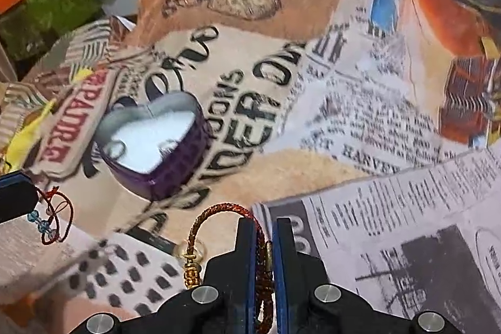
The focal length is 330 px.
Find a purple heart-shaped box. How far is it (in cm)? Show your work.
Pixel: (152, 147)
Edge pixels: (107, 165), (208, 129)
Size in the image = √((208 - 107)² + (165 - 129)²) = 107 px
Actual size ≈ 9.3 cm
Depth = focal length · actual size / size in the image = 330 · 9.3 / 107 = 28.7 cm
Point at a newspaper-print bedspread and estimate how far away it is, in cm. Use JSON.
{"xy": [398, 110], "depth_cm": 27.9}
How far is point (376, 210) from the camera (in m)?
0.215
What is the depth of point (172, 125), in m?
0.292
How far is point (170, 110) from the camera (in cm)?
31.2
